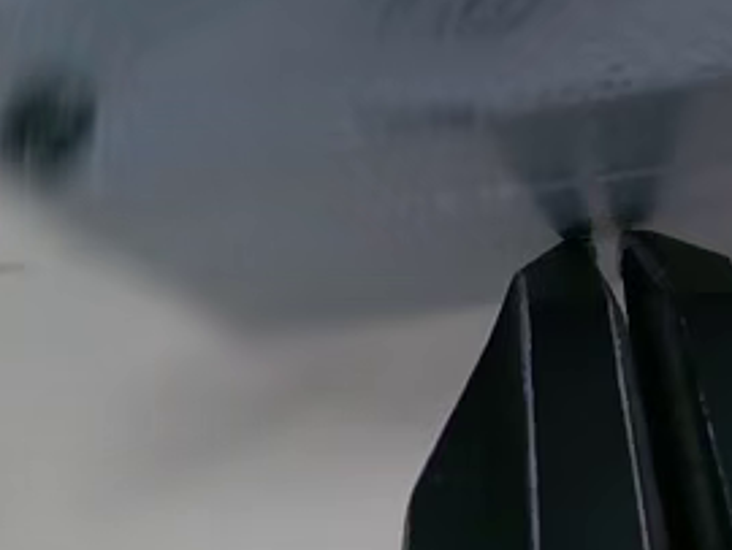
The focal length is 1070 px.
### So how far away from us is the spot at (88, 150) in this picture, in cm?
Depth: 7.9 centimeters.

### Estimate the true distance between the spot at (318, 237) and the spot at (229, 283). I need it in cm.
1.3 centimeters or so.

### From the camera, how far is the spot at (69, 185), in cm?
Maybe 7.9 centimeters.

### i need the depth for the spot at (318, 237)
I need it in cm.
That's 9.2 centimeters.

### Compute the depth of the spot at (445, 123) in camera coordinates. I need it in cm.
It's 7.3 centimeters away.

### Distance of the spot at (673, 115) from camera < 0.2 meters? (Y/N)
Y

